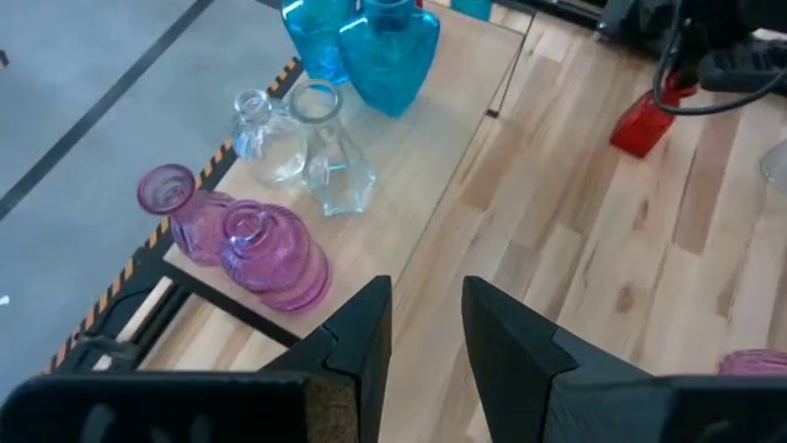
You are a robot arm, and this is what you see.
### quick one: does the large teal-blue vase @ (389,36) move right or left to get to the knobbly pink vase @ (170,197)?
Left.

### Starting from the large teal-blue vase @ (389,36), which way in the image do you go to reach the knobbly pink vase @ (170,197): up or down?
Down.

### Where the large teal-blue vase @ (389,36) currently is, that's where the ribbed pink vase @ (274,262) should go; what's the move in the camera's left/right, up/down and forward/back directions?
Right 7.1cm, up 17.9cm and forward 7.4cm.

